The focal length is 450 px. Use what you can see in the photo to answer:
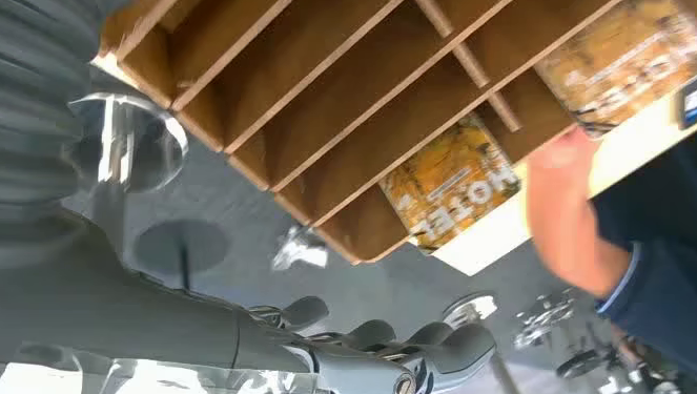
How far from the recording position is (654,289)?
0.416 meters

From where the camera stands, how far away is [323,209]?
18.9 cm

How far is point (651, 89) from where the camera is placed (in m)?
0.157

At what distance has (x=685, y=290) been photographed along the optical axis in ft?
1.363

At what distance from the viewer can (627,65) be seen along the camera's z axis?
162 millimetres

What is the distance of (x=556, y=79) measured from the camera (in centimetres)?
17.3

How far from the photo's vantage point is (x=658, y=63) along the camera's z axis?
6.19 inches

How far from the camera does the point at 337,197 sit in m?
0.187
